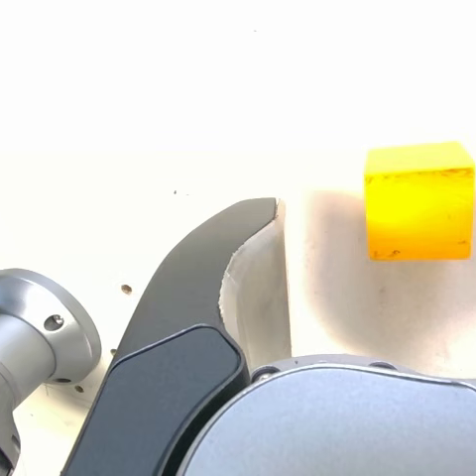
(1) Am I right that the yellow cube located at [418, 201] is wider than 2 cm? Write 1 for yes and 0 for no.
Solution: 1
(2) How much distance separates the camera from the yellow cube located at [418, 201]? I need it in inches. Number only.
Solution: 5.9
